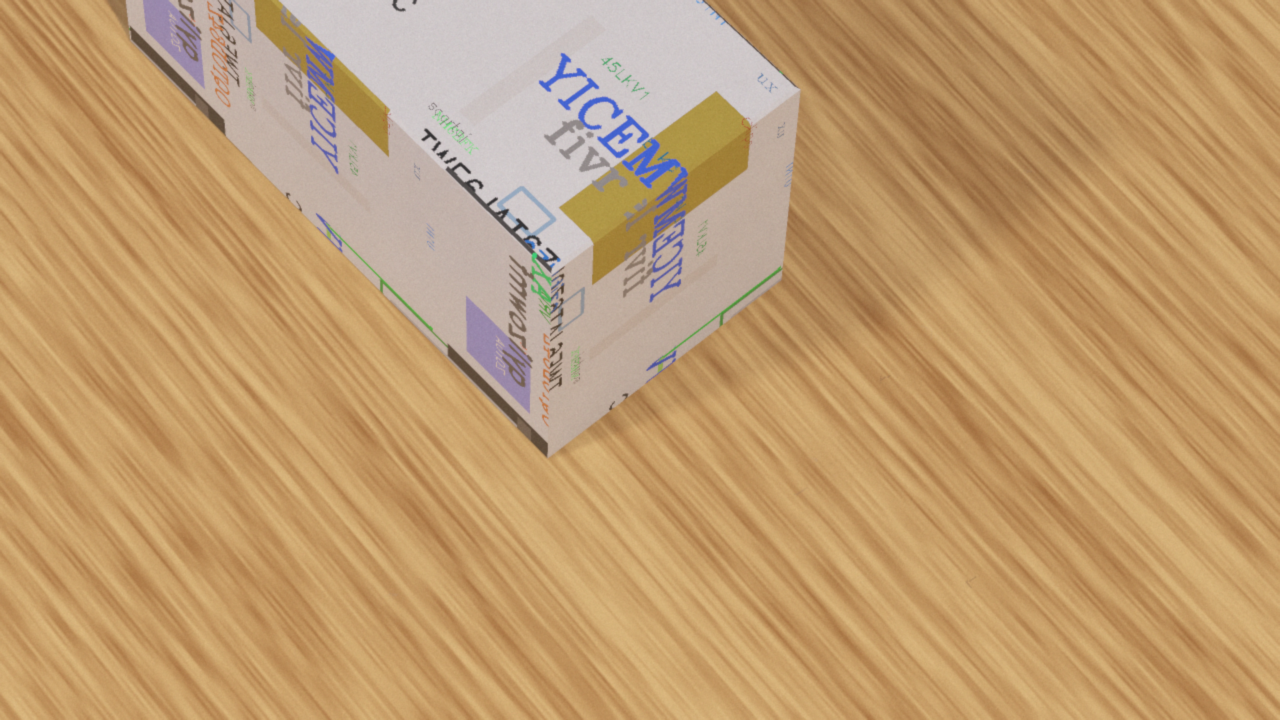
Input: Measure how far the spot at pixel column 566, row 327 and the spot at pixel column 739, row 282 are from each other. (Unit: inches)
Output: 2.2
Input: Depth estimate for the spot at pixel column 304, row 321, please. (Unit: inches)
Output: 37.2
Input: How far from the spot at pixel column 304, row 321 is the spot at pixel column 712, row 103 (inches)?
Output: 4.1
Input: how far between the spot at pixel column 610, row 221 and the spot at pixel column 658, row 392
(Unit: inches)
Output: 2.8
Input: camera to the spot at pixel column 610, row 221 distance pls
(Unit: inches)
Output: 34.5
